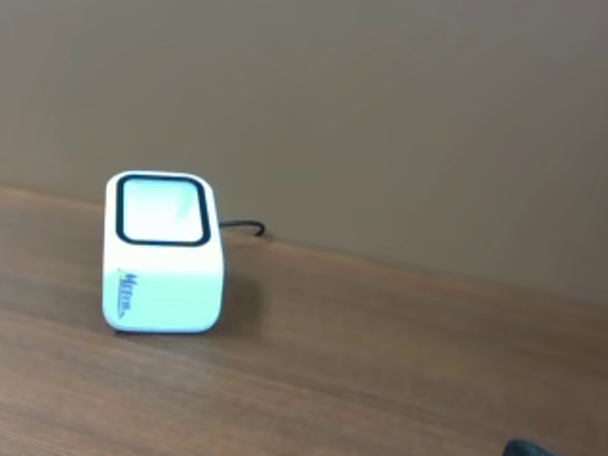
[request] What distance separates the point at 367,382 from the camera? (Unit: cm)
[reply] Its depth is about 45.0 cm.
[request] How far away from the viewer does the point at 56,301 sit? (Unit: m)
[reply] The point at 56,301 sits about 0.470 m away.
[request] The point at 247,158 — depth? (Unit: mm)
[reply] About 623 mm.
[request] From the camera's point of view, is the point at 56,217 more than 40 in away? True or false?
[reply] false
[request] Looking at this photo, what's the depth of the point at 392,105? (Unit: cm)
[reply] I'd say 58.6 cm.
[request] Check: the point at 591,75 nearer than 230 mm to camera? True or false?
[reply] false
